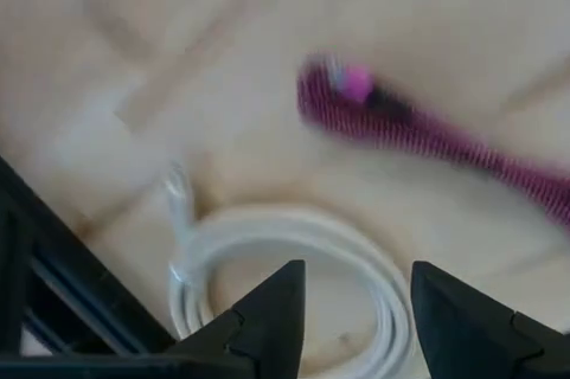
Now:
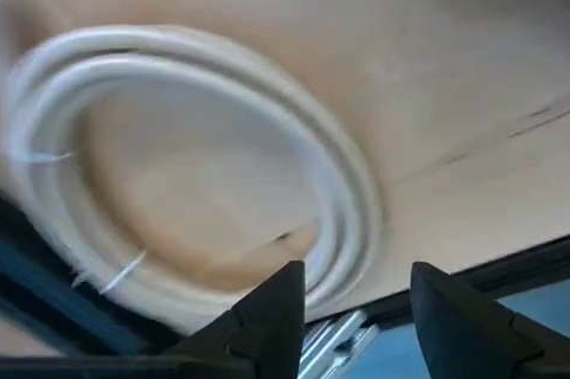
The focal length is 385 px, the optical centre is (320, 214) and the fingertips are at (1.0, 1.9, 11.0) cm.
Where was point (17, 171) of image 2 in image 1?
[172, 294]
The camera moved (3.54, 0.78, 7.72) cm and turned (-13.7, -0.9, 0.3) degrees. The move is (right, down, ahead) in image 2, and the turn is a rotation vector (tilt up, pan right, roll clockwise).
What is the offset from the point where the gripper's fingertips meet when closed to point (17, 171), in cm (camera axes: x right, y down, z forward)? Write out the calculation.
In image 1: (172, 294)
Lens distortion: small
Corrected for the turn = (172, 294) rotated by (13.7, 0.9, -0.3) degrees = (182, 201)
Disparity in x = 182 - 17 = 165 px
Pixels from centre = 182 - 320 = -138 px
Depth = (focal length * move right - pixels from centre * move ahead) / disparity = (385 * 3.54 - (-138) * 7.72) / 165 = (1362.9 - (-1065.36)) / 165 = 2428.26 / 165 = 14.7 cm
Right of the camera = (x - centre x) * depth / focal length = (17 - 320) * 14.7 / 385 = -11.6 cm
Down from the camera = (y - centre y) * depth / focal length = (171 - 214) * 14.7 / 385 = -1.6 cm
From the fingertips = (right, down, depth) - fingertips = (-11.6, -1.6, 14.7) - (1.0, 1.9, 11.0) = (-12.6, -3.5, 3.7) cm
Between the fingers? no
